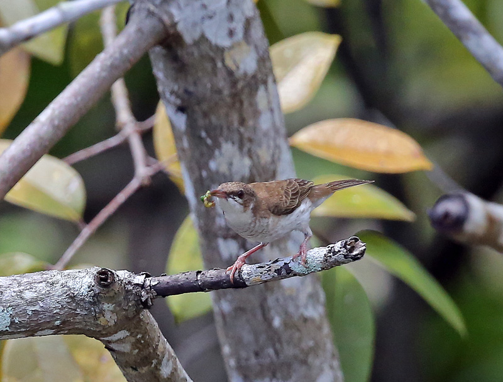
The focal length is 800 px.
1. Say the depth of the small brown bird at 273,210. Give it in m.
0.54 metres.
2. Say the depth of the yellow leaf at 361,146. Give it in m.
0.71 metres.
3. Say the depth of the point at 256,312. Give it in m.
0.63 metres.
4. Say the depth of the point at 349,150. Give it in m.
0.70 metres.
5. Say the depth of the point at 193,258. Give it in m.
0.70 metres.
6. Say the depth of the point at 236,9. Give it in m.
0.58 metres.
